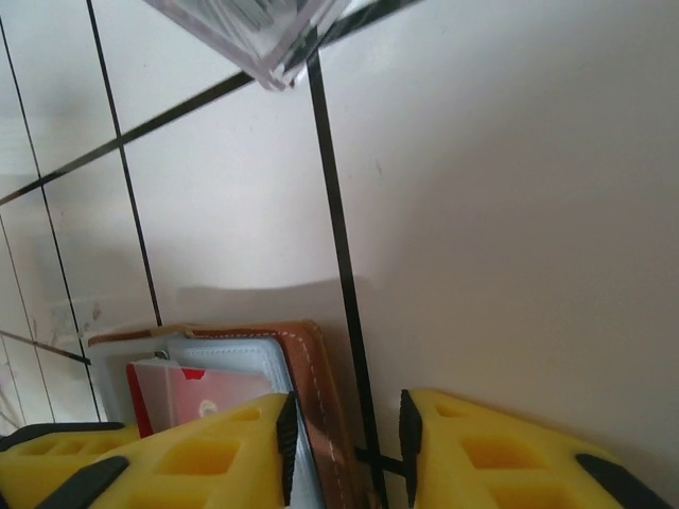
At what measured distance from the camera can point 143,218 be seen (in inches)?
6.18

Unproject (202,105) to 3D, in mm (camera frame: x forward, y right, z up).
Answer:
(121, -40, 44)

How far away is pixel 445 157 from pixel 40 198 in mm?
237

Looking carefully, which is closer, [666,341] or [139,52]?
[666,341]

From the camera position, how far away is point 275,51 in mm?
95

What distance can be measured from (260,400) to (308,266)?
3.5cm

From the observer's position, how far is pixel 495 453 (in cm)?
7.1

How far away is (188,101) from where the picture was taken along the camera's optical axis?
0.124 metres

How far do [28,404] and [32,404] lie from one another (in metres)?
0.014

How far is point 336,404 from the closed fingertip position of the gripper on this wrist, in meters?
0.009

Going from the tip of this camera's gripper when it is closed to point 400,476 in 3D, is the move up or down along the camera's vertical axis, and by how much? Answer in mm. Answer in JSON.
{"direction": "down", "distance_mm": 18}

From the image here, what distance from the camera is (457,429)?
0.071 meters

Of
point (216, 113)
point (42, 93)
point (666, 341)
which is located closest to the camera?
point (666, 341)

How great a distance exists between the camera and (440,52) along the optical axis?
0.074 metres

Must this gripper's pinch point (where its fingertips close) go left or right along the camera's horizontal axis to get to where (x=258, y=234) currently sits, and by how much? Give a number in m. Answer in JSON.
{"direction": "left", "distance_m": 0.024}

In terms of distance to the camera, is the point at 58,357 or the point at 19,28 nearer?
the point at 19,28

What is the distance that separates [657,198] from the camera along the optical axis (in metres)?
0.059

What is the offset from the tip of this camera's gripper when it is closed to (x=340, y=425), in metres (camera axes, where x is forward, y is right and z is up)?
(0.008, -0.002, -0.006)

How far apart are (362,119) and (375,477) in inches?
3.45

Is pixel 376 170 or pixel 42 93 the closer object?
pixel 376 170

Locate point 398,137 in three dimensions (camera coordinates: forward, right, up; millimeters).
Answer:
(83, 12, 24)

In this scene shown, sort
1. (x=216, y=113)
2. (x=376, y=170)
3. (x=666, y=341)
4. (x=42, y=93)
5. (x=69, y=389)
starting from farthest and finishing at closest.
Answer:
(x=69, y=389) > (x=42, y=93) > (x=216, y=113) > (x=376, y=170) > (x=666, y=341)

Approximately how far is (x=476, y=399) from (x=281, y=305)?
0.056m

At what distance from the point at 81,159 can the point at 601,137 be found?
196 mm

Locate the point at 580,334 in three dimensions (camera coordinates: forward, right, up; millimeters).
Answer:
(69, 40, -13)

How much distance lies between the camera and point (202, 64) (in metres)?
0.117

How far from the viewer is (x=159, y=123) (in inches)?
5.39
